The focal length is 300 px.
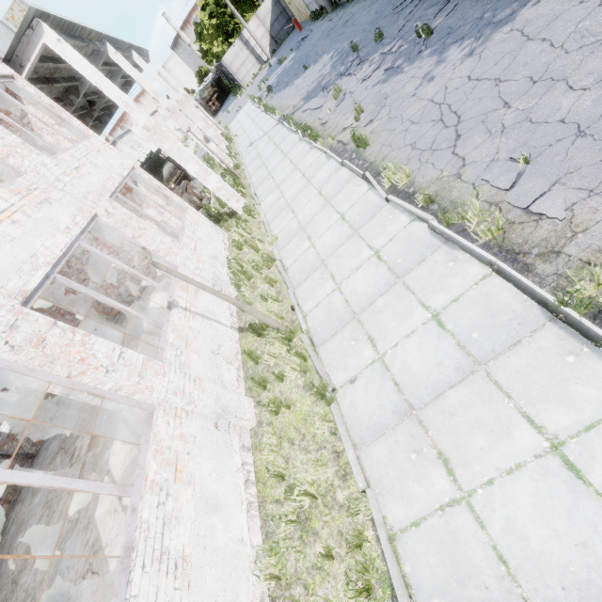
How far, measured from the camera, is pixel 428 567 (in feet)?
10.1

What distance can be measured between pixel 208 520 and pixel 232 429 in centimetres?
160

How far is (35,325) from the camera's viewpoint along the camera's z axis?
13.0 ft

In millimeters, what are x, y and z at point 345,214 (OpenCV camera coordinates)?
(1101, -2121, 7418)

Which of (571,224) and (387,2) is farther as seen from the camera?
(387,2)

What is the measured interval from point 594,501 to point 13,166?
10162 mm

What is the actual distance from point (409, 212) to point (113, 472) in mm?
8078

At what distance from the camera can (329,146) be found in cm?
1023

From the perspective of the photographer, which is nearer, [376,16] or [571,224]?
[571,224]

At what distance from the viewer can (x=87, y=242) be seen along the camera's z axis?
11.7m

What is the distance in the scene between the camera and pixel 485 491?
3061 mm

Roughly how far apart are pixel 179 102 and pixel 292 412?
77.0ft

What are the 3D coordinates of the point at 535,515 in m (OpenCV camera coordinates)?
(2.14, 1.96, 2.74)

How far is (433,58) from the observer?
8344 mm

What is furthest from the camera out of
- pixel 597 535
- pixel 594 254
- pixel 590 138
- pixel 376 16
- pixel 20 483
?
pixel 376 16

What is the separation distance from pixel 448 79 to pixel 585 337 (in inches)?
283

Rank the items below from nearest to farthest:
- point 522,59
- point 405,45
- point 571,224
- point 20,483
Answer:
point 20,483
point 571,224
point 522,59
point 405,45

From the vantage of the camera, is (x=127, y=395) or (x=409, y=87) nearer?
(x=127, y=395)

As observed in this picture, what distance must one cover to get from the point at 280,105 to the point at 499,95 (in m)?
16.0

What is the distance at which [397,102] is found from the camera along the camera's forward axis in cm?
848

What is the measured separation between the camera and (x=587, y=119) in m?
4.32

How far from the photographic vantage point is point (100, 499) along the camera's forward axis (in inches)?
240

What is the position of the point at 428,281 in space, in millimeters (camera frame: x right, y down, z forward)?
(2030, -307, 4793)
